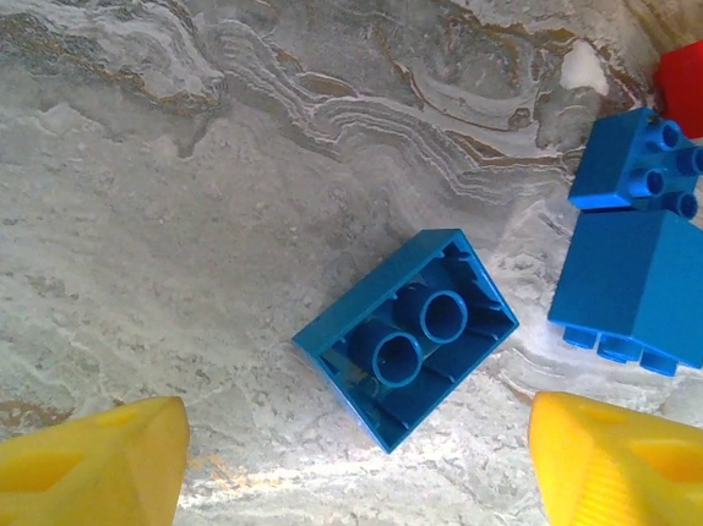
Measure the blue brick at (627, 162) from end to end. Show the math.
Actual size ≈ 3.5 cm
Endpoints: (586, 149), (694, 185)
Apparent size = sqrt((694 - 586)^2 + (185 - 149)^2) = 114 px
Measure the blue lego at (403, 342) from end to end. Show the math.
Actual size ≈ 4.7 cm
Endpoints: (339, 396), (486, 274)
Apparent size = sqrt((486 - 339)^2 + (396 - 274)^2) = 191 px
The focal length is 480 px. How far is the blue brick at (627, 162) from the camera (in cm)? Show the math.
Depth = focal length * actual size / apparent size = 480 * 3.5 / 114 = 14.7 cm
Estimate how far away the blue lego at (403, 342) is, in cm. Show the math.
Depth = focal length * actual size / apparent size = 480 * 4.7 / 191 = 11.8 cm
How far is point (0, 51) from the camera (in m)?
0.105
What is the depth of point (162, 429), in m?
0.083
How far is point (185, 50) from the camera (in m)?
0.118
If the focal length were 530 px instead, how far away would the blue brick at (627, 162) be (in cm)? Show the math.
Depth = focal length * actual size / apparent size = 530 * 3.5 / 114 = 16.3 cm
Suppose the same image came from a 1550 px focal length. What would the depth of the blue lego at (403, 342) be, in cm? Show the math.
Depth = focal length * actual size / apparent size = 1550 * 4.7 / 191 = 38.1 cm
